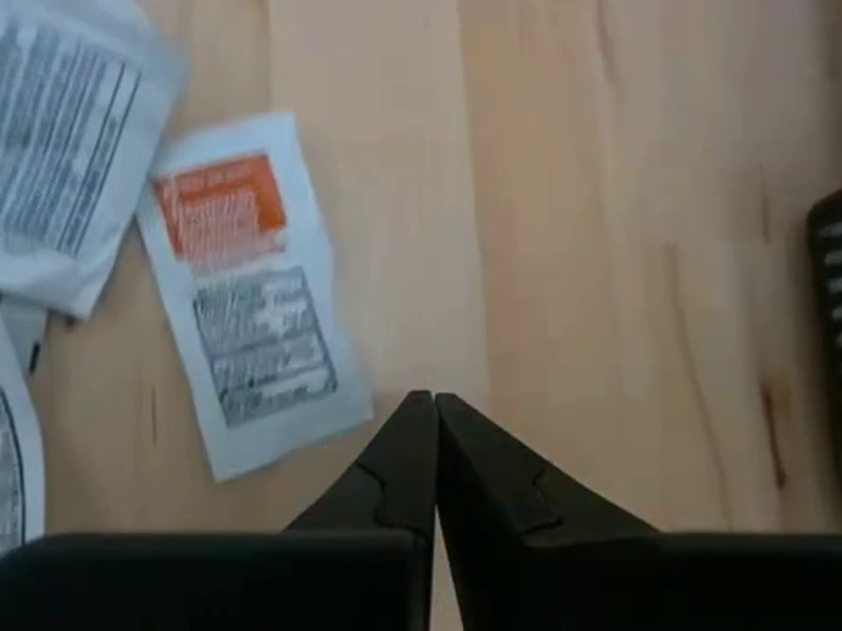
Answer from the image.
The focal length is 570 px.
Lengthwise, the thin white packet @ (228,216) comes in at around 6.2 cm.
The thin white packet @ (228,216) is approximately 3.1 cm in width.
The camera depth at the thin white packet @ (228,216) is 10.6 cm.
